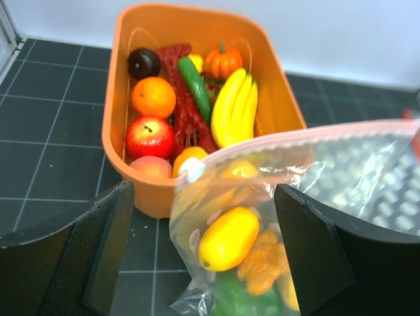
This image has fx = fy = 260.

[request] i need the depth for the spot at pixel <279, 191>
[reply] 14.2 centimeters
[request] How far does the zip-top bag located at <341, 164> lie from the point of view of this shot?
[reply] 25.6 centimeters
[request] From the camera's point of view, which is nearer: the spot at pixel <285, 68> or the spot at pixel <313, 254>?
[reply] the spot at pixel <313, 254>
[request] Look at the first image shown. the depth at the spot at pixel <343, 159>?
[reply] 25.3 centimeters
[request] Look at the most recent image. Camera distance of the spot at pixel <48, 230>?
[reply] 8.1 centimeters
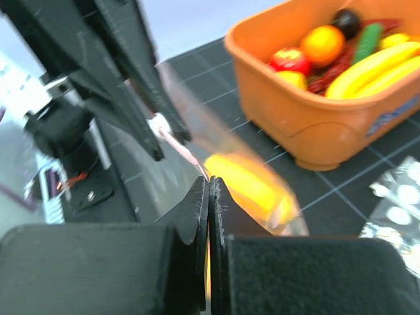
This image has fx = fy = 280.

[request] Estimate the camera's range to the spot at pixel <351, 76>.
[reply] 45.0 centimeters
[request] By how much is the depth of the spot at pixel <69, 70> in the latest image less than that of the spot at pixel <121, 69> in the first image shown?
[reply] 24.5 centimeters
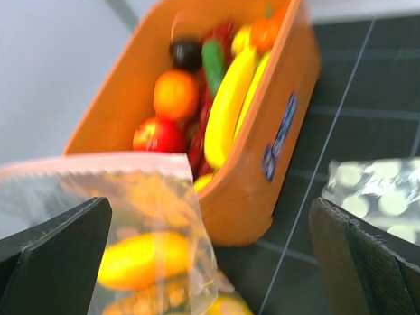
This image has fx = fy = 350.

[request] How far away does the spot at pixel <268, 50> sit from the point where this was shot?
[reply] 49.3 centimeters
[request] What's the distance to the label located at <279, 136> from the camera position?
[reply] 42.1 centimeters
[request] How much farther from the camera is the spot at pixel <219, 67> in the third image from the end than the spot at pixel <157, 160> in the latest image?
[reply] 28.0 centimeters
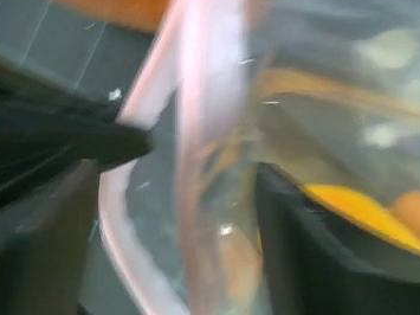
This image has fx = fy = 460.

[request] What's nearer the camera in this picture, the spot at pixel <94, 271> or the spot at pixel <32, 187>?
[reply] the spot at pixel <32, 187>
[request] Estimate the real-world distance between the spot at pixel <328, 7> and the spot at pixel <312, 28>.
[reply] 2.1 centimeters
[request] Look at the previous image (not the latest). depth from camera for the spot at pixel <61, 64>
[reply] 78.2 centimeters
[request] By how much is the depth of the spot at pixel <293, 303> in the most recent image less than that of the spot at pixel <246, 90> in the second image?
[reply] 37.3 centimeters
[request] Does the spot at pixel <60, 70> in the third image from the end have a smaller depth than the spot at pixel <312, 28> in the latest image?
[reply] yes
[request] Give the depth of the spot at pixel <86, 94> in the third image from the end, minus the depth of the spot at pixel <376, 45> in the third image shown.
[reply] -34.7 centimeters
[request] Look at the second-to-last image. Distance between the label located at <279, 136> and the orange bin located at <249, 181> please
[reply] 8.0 centimeters
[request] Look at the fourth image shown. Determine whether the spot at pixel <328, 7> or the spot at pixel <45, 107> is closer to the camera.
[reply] the spot at pixel <45, 107>
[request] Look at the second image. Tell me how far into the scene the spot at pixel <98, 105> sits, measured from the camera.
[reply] 18.2 centimeters
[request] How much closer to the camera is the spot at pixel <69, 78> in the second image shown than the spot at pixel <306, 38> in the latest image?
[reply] 18.2 centimeters
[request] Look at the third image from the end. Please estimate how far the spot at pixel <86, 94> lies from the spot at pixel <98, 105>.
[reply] 1.1 centimeters
